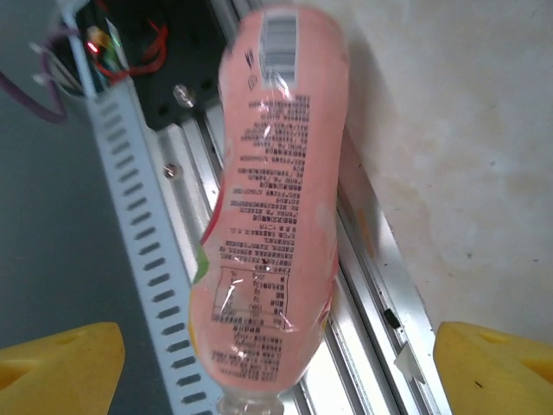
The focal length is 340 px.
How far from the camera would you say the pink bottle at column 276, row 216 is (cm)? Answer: 14.0
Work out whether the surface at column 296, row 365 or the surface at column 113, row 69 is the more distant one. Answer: surface at column 113, row 69
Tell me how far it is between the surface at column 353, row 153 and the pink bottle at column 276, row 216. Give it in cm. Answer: 7.7
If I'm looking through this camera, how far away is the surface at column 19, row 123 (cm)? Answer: 28.2
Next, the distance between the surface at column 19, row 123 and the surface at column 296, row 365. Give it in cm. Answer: 30.0
